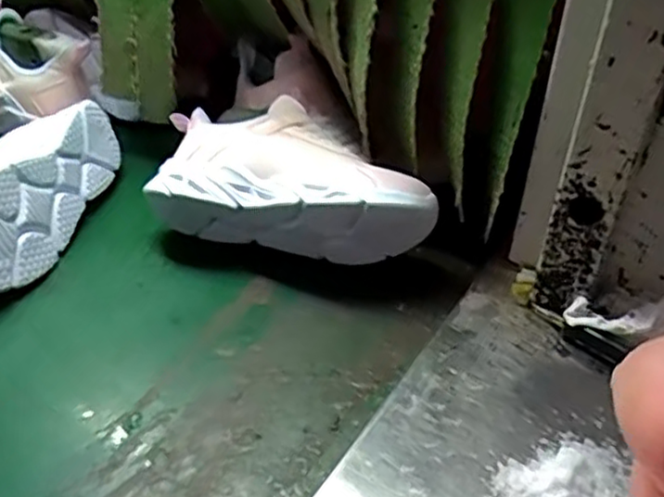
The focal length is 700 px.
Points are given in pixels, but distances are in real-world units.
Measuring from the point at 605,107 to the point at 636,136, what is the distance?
0.082 ft

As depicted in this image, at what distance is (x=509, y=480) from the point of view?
401 millimetres

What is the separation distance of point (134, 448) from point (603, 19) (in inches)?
14.75

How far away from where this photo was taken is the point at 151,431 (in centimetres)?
45.2

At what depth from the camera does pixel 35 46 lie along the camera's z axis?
2.154ft

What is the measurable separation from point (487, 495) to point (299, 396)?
144 mm

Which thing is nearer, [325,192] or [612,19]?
[612,19]

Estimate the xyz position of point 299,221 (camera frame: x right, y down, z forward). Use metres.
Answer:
(-0.025, -0.021, 0.540)

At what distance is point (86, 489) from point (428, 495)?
0.664 ft

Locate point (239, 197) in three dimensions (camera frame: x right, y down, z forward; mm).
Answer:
(-71, -40, 540)

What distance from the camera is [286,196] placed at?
522 mm

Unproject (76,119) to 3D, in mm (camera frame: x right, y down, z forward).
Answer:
(-221, -112, 604)

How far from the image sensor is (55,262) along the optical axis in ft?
1.873

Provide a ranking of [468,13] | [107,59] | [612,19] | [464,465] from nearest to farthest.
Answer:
[612,19]
[464,465]
[468,13]
[107,59]

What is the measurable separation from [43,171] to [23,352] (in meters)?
0.151

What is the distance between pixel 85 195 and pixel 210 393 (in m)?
0.238

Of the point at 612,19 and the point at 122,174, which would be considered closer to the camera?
the point at 612,19

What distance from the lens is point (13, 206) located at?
1.748 feet

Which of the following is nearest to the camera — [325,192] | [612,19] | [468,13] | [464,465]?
[612,19]

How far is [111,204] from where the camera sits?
0.627 meters

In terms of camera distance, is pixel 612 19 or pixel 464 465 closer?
pixel 612 19

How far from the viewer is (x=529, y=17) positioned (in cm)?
43.9

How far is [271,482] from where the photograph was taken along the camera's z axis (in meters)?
0.429
